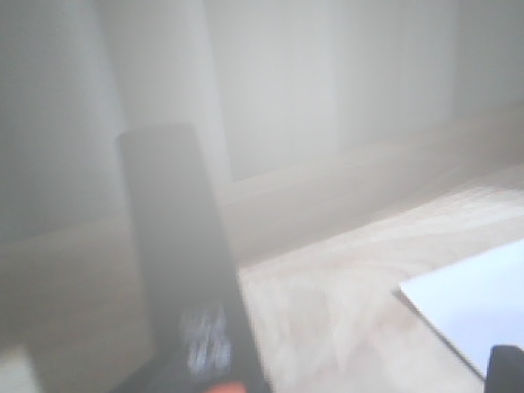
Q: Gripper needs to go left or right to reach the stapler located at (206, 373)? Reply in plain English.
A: With the gripper as reference, the stapler located at (206, 373) sits to the left.
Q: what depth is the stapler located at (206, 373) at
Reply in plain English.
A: From the lens, the stapler located at (206, 373) is about 20.6 cm away.
